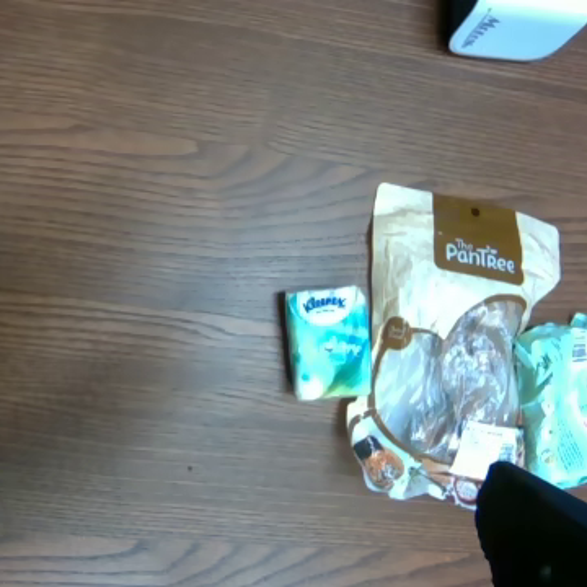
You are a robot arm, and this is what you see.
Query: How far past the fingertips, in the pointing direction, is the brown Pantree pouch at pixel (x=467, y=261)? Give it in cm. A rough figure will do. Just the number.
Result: 28
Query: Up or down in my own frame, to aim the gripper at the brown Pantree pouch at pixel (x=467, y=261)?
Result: down
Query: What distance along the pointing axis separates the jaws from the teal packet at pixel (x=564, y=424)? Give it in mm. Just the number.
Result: 238
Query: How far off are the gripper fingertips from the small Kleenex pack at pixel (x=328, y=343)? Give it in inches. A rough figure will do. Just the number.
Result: 11
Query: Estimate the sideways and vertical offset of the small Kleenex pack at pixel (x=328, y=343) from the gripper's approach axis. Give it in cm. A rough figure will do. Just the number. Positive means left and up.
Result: (-7, -12)
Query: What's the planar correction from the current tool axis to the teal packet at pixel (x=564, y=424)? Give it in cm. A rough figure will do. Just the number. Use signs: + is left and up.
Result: (-25, -19)
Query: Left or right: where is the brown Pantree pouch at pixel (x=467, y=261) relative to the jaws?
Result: right
